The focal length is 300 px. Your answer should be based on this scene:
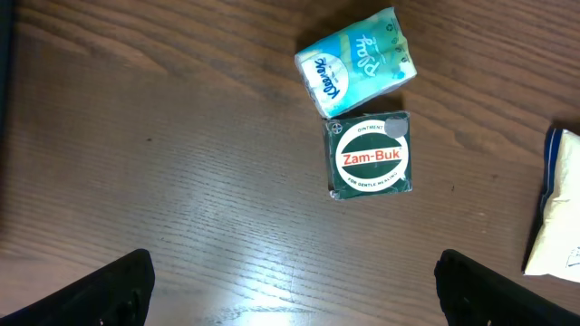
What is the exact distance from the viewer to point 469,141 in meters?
0.249

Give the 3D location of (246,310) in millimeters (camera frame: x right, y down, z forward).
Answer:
(-43, 137, 273)

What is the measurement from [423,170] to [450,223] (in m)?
0.057

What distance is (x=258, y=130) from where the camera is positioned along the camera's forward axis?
0.241 meters

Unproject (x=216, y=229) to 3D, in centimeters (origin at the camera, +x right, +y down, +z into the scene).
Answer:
(-6.7, 5.7, 25.6)

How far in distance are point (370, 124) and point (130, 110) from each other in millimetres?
188

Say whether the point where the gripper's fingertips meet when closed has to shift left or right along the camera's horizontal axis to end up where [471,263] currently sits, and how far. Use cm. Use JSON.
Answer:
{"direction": "right", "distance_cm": 5.2}

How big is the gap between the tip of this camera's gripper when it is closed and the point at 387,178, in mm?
153

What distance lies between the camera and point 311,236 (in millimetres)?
261

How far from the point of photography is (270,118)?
0.785 feet

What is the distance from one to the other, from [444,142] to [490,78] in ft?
0.206

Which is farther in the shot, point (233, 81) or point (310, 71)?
point (233, 81)

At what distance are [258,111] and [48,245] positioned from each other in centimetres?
21.8

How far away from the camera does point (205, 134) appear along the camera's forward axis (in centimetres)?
24.0

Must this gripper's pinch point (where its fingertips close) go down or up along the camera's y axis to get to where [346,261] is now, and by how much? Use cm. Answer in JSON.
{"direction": "down", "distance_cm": 5.5}

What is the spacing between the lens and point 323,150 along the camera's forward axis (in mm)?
246

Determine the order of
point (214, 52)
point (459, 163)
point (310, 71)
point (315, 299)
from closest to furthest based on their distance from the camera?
point (310, 71) < point (214, 52) < point (459, 163) < point (315, 299)

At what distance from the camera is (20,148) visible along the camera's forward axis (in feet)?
0.774

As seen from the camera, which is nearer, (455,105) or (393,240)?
(455,105)

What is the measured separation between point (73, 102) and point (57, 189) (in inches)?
2.96

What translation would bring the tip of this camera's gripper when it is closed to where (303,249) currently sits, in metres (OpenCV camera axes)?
(0.010, 0.043, 0.168)

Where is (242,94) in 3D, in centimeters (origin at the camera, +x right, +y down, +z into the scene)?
(-4.0, -5.5, 23.5)

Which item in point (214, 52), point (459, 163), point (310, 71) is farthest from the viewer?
point (459, 163)

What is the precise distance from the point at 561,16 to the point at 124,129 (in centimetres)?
36.0

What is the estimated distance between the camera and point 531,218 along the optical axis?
0.871ft

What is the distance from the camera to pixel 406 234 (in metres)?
0.264

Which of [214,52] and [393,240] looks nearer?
[214,52]
